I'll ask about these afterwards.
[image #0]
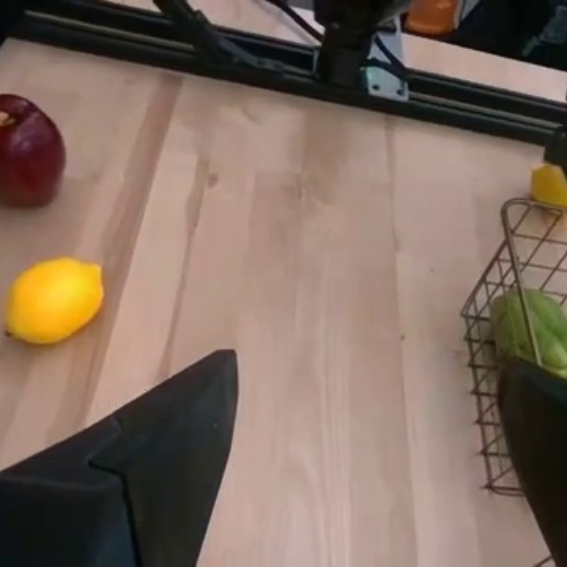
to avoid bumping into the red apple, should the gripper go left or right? right
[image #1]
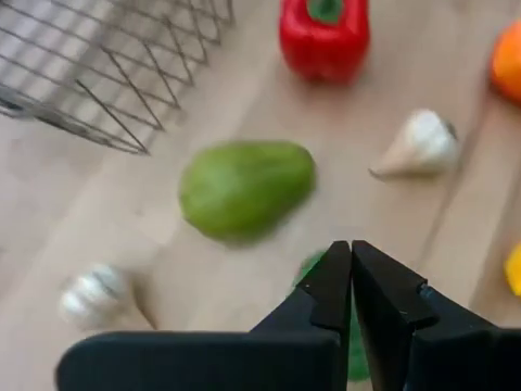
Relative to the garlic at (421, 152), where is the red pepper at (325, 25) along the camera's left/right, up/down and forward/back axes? 7.3 cm to the left, 9.3 cm up, 0.6 cm back
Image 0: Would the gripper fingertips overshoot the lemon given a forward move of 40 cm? yep
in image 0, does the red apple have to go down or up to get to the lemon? down
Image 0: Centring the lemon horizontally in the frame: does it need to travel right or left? right
